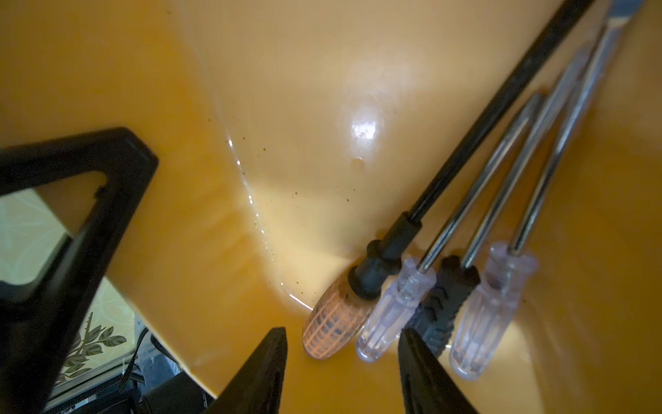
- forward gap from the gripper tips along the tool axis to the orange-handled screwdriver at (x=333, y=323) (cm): 1.6
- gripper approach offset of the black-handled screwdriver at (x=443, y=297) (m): 0.012
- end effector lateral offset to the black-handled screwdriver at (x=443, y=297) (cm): right: 4.6
